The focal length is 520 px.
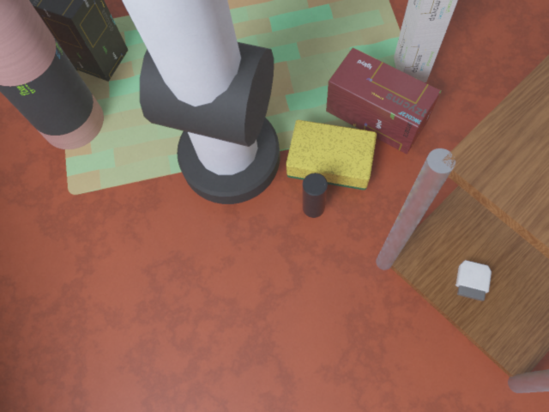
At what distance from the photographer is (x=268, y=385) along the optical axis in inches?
23.87

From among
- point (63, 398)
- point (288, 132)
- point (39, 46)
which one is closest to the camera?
point (39, 46)

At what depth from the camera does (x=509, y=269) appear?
628 mm

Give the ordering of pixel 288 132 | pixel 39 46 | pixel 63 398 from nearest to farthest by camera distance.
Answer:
1. pixel 39 46
2. pixel 63 398
3. pixel 288 132

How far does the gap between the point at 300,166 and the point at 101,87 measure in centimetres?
32.6

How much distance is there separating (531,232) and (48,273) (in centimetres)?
56.1

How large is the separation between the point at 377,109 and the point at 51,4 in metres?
0.43

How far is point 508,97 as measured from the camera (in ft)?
1.31

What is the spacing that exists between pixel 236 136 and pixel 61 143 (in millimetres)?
317

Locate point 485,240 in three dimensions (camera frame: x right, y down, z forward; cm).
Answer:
(25.8, 4.3, 64.2)

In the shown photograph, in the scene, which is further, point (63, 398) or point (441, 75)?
point (441, 75)

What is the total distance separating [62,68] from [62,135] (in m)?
0.11

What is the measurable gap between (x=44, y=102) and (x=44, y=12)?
0.407ft

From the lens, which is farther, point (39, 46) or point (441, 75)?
point (441, 75)

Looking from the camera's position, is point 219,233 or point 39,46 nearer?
point 39,46

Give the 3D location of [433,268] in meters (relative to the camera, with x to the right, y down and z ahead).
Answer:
(0.192, 0.075, 0.633)

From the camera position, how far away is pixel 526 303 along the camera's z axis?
61.3cm

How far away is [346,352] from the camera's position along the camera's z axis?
0.61 m

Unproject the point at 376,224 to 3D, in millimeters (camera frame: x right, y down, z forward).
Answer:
(130, 24, 669)

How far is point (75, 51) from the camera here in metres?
0.72

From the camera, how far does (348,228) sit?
0.67 m

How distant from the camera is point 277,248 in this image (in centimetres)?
66.5

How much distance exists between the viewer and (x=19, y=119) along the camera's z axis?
75.2 centimetres
